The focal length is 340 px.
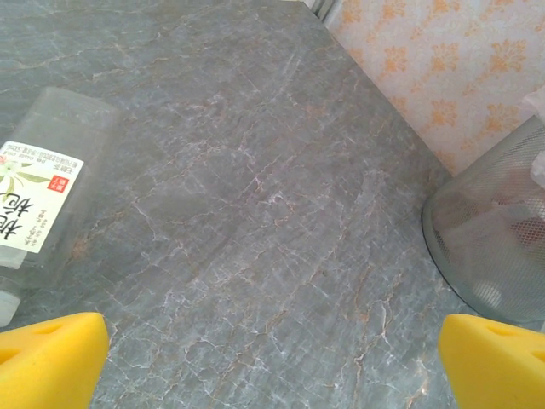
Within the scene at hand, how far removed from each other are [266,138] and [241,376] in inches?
10.96

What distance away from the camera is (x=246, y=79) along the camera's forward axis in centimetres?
48.2

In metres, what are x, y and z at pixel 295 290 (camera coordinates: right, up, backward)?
(0.028, -0.087, -0.341)

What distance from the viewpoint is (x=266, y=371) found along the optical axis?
0.29 m

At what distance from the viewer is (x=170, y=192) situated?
341 millimetres

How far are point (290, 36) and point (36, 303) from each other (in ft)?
1.81

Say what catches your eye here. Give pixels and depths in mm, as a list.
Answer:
- bin [477,239]: 404 mm

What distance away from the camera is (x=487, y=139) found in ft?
1.87

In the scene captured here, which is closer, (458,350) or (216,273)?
(458,350)

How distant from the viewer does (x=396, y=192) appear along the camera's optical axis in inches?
19.25

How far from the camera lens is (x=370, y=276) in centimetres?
39.0

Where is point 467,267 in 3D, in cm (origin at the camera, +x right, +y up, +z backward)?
(24.8, -7.7, -41.3)

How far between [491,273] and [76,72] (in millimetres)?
529

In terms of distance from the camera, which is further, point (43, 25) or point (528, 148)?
point (43, 25)

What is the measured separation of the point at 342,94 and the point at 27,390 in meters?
0.57

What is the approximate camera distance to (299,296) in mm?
339

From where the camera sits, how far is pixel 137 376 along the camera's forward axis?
25.0 cm
